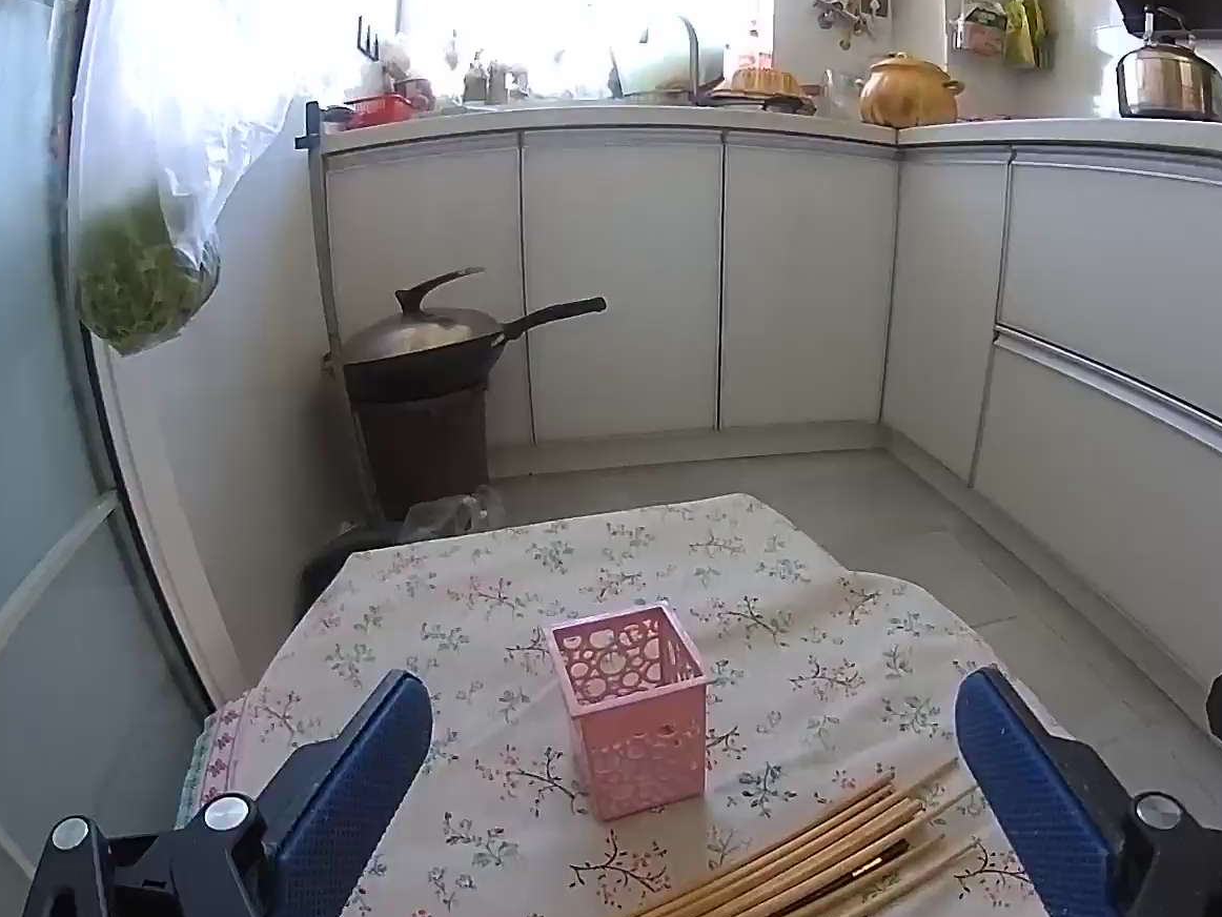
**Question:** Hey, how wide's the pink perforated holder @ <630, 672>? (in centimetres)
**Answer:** 7.1 centimetres

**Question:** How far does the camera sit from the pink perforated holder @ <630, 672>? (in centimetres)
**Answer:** 38.8 centimetres

